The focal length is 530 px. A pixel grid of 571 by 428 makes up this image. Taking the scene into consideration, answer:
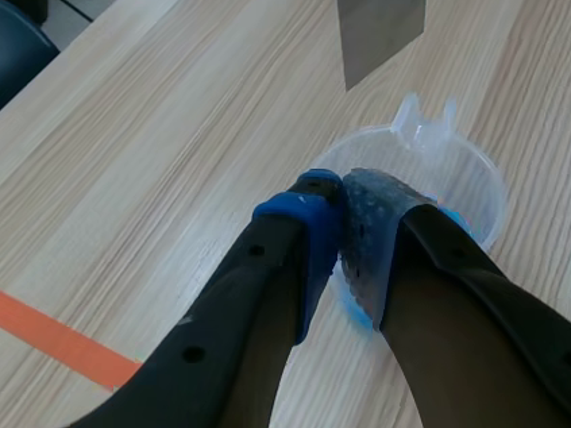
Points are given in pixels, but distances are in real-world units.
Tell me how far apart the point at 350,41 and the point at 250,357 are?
11.6 centimetres

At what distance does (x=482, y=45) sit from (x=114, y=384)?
0.37m

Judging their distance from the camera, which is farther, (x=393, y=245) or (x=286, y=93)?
(x=286, y=93)

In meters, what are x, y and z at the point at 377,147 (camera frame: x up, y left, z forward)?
(0.034, -0.046, 0.268)

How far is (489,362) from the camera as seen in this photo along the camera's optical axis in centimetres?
6.8

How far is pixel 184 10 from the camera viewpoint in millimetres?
528

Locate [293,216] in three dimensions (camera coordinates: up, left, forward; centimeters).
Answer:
(0.0, -0.1, 9.3)

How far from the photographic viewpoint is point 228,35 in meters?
0.49

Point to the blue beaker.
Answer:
(455, 170)

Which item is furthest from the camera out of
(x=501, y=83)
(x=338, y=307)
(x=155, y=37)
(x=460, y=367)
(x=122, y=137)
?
(x=155, y=37)

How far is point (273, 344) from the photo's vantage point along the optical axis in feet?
0.27

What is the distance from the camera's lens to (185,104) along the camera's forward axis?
0.44 m

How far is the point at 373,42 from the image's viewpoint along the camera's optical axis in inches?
6.44

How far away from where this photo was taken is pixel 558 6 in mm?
441

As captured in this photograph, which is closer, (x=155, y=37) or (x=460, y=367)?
(x=460, y=367)

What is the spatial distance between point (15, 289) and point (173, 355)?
339 mm

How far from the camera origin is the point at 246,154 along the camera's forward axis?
0.40 m
